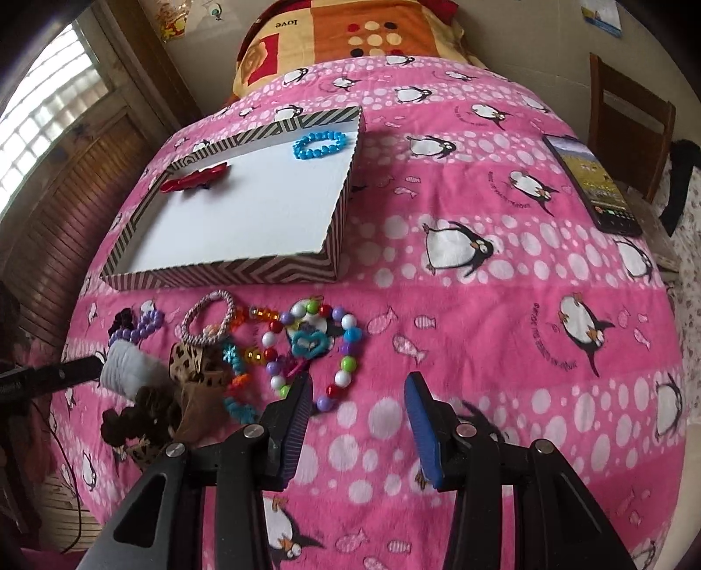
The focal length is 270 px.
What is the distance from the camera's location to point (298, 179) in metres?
0.26

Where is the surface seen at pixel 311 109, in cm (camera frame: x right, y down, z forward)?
(-6.2, -30.5, 32.2)

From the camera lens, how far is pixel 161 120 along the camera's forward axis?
529 millimetres

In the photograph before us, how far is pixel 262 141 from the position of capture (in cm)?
30.1

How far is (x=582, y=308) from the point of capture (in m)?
0.14

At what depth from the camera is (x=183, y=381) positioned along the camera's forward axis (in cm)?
16.6

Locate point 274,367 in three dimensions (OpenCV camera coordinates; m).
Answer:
(-0.050, 0.035, 0.163)

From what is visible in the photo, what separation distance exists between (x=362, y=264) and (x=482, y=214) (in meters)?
0.11

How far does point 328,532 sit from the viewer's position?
11.9 centimetres

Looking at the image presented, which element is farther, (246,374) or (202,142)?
(202,142)

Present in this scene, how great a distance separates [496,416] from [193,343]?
8.05 inches

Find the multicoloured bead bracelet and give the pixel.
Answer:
(316, 347)

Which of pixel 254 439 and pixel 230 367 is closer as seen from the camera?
pixel 254 439

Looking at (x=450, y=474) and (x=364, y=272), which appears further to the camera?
(x=364, y=272)

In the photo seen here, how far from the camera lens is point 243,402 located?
0.530 ft

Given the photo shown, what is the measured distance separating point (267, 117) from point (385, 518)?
1.697ft

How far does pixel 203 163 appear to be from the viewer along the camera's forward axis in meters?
0.33
